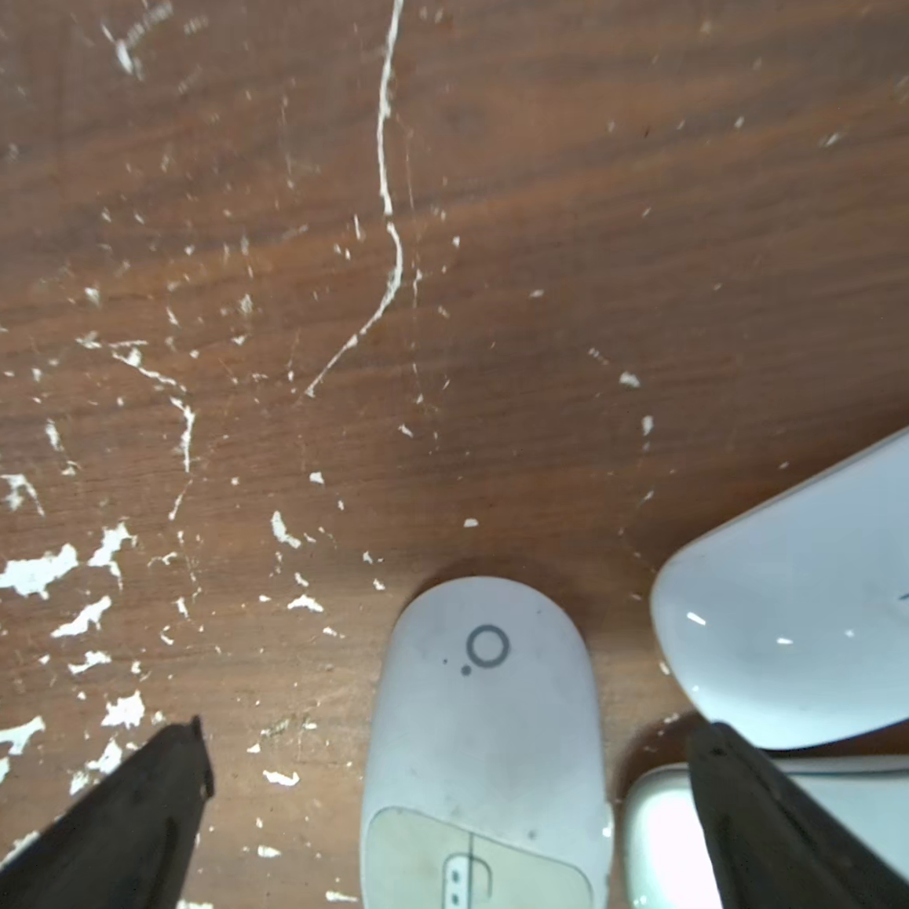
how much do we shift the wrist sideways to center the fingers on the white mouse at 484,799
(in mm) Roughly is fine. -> right by 10
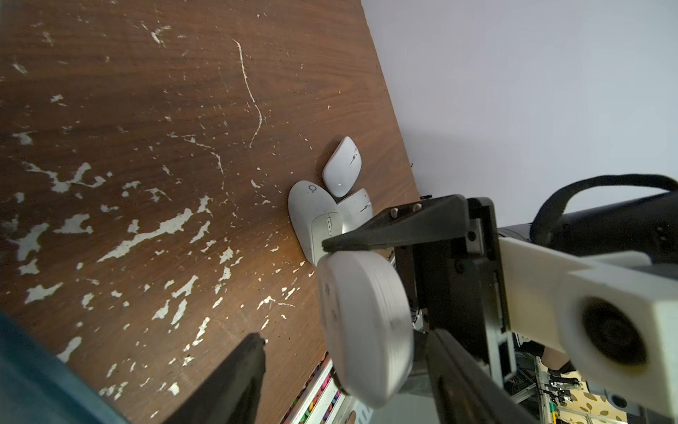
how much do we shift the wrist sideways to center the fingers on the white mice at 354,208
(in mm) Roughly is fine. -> right by 21
